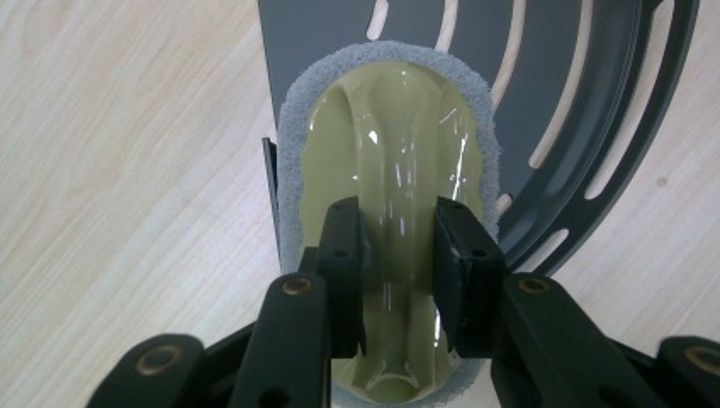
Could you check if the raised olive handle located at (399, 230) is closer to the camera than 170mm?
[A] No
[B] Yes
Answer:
[B]
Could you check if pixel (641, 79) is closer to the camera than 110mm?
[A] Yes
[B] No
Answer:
[B]
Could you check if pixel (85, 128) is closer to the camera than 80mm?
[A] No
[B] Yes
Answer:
[A]
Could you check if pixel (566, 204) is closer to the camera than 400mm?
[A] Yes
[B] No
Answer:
[A]
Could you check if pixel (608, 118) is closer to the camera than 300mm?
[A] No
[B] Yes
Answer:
[B]
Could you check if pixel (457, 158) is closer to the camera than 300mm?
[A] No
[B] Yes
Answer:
[B]
